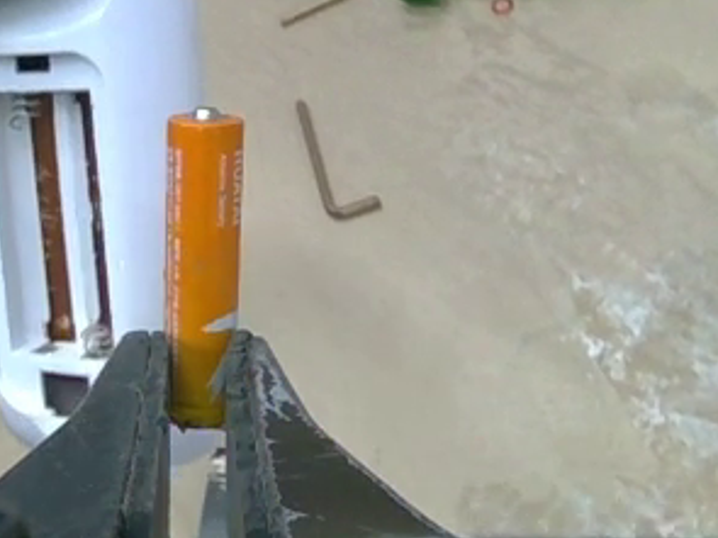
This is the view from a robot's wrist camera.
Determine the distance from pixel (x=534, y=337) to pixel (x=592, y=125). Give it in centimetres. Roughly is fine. 9 cm
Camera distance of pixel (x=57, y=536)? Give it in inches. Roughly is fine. 3 in
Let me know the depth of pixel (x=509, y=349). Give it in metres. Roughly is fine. 0.39 m
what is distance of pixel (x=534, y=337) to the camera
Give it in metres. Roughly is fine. 0.39 m
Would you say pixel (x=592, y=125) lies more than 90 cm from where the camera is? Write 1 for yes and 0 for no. 0
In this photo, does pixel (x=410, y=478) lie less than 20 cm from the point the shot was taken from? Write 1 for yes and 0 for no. 0
